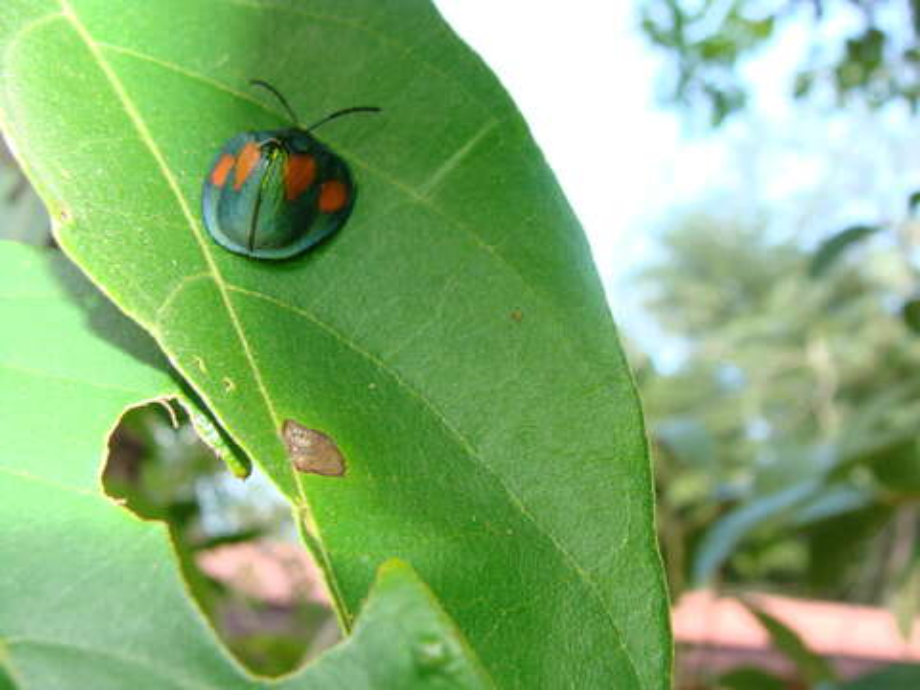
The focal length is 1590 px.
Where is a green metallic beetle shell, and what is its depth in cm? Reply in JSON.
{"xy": [269, 202], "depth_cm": 13.4}
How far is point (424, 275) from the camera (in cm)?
12.2
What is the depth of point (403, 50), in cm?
12.5
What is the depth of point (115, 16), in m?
0.126
